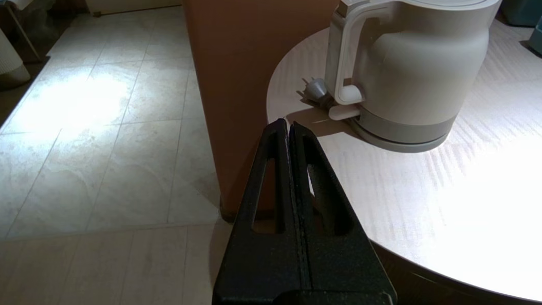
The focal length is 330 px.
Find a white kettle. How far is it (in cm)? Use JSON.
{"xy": [416, 62], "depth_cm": 34.4}
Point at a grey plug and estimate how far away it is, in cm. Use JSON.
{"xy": [315, 88], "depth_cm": 49.0}
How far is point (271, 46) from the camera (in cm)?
74.7
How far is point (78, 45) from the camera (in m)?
2.210
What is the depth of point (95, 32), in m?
2.328
